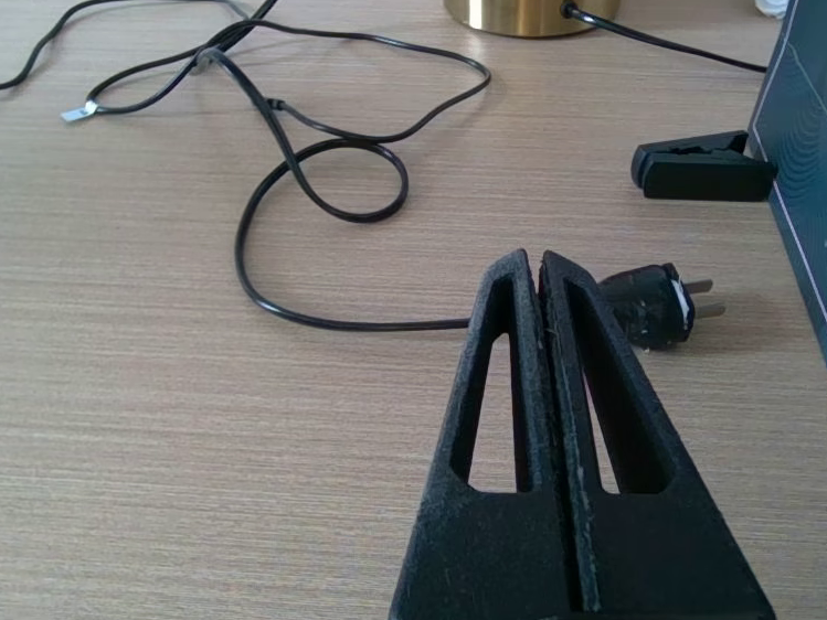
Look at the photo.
Q: Which way should the black clip slide to reach the farther side edge of the photo, left or right?
A: left
Q: Suppose you stand behind the camera facing the same way. Which shoulder, left or right, is the black clip closer to?
A: right
Q: Zoomed in at the bottom of this image and scrolling up, which of the black power plug or the black clip comes into view first?
A: the black power plug
Q: If I flick the black power plug sideways toward whichever left-or-right border of the image is farthest, does it go left or right?
A: left
